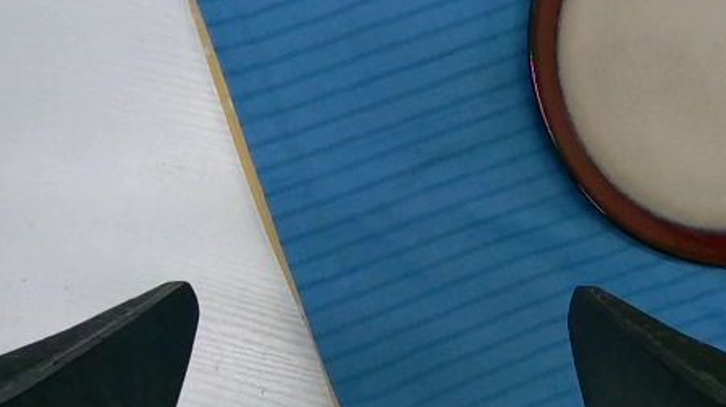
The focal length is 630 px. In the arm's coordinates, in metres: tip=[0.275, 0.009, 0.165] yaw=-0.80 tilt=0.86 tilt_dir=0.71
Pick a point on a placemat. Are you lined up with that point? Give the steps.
Placemat: pixel (380, 151)
Spot straight below the gripper: (372, 254)
Gap right in the image ≈ 0.004 m
Gap up in the image ≈ 0.048 m
Image right, in the arm's axes = (cos(yaw), sin(yaw)) = (cos(-0.80), sin(-0.80)) = (0.697, -0.717)
Image up, in the arm's axes = (-sin(yaw), cos(yaw)) = (0.717, 0.697)
Move = gap right × image right + gap up × image up = 0.004 × (0.697, -0.717) + 0.048 × (0.717, 0.697) = (0.037, 0.031) m
New position = tip + move = (0.275, 0.009) + (0.037, 0.031) = (0.312, 0.040) m
Length of the move = √(0.037² + 0.031²) = 0.048 m
Lined up (within 0.02 m)? 0.048 ≥ 0.02, so no
